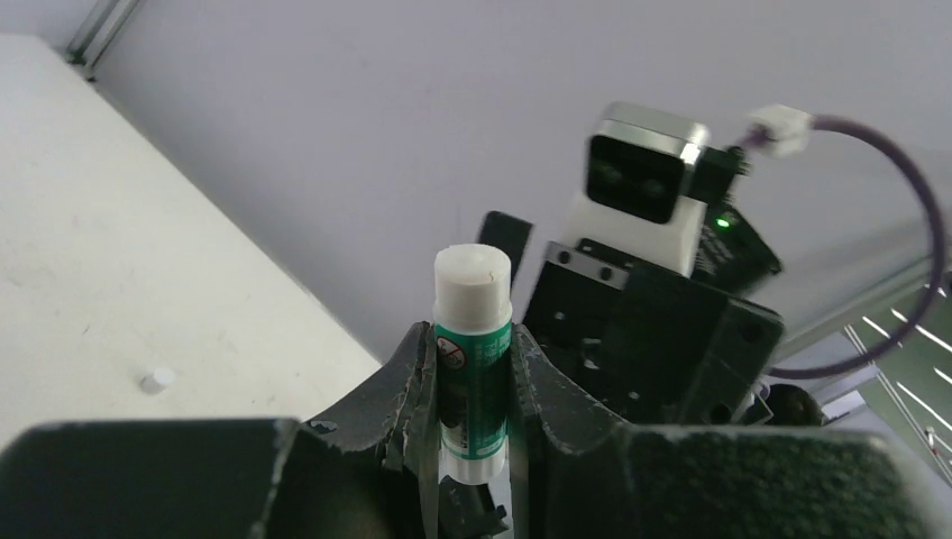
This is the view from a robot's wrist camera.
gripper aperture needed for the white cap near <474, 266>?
~0.017 m
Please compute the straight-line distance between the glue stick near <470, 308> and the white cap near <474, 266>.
~0.010 m
